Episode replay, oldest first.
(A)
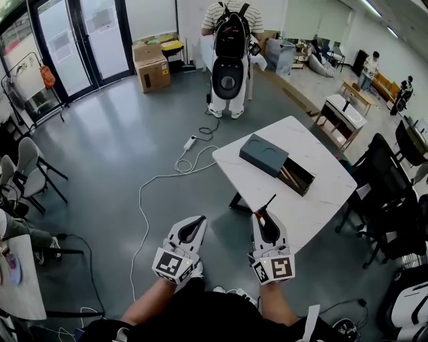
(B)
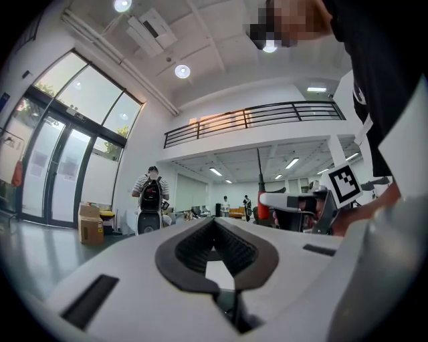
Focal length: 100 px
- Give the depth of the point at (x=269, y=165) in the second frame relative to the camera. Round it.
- around 432 cm
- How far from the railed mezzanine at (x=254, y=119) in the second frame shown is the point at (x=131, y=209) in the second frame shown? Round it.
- around 440 cm
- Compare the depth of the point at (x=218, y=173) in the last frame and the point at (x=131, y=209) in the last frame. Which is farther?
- the point at (x=218, y=173) in the last frame
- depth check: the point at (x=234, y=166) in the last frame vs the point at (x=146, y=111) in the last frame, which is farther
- the point at (x=234, y=166) in the last frame
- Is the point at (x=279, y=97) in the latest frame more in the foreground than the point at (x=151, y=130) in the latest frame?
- yes
